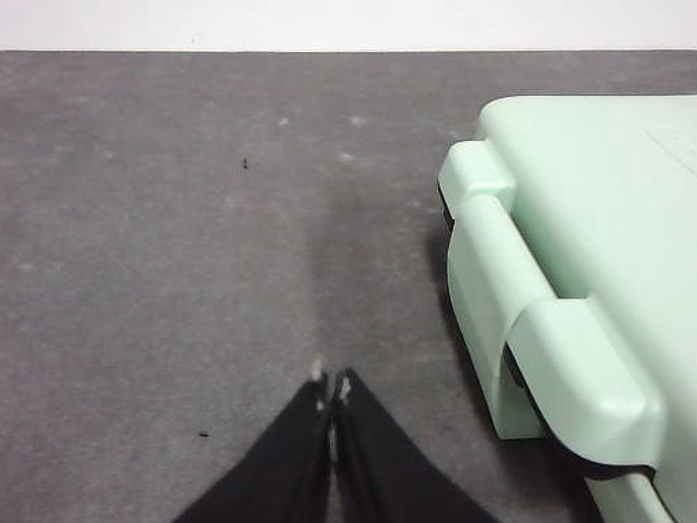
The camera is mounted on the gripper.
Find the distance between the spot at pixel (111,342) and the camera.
around 292 millimetres
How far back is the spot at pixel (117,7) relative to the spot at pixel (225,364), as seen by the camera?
around 341 millimetres
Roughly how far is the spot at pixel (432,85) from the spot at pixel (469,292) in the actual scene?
around 383 millimetres
